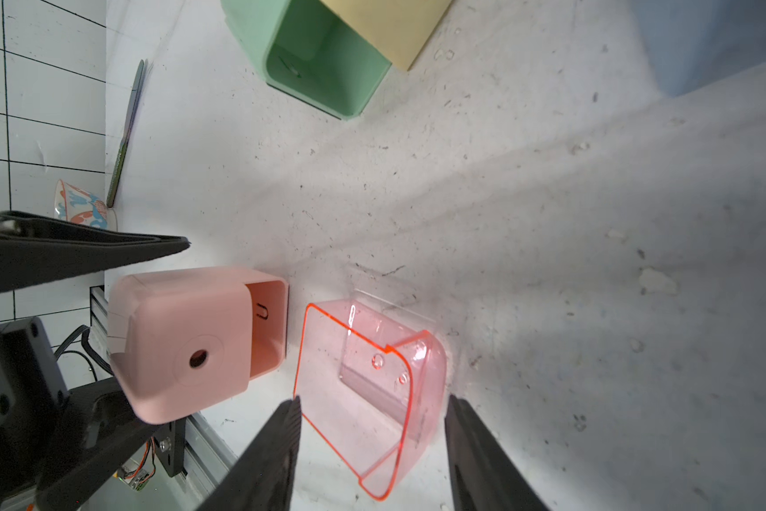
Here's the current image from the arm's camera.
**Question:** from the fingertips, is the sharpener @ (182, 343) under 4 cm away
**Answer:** No

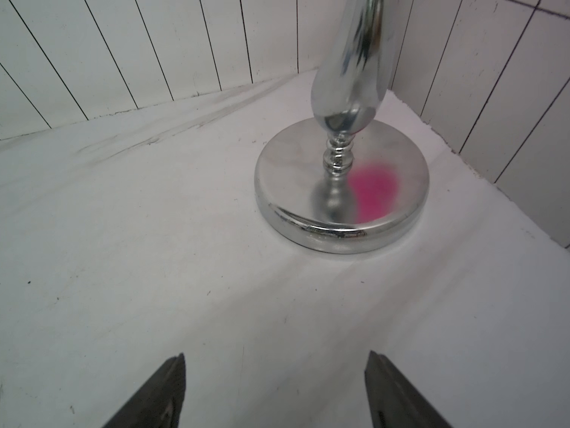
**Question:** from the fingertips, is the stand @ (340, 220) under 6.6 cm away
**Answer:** No

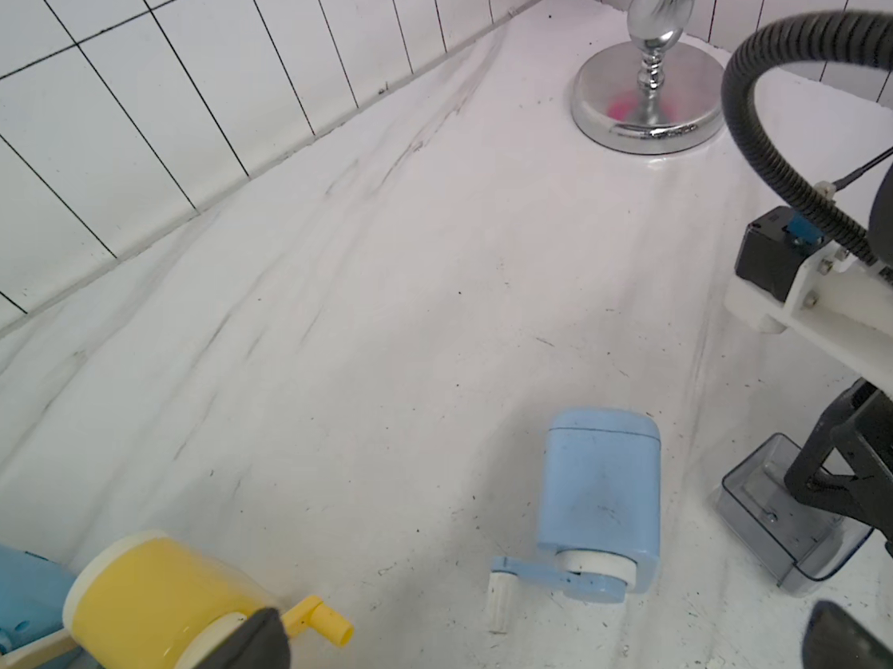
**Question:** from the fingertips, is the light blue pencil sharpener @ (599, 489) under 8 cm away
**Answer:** No

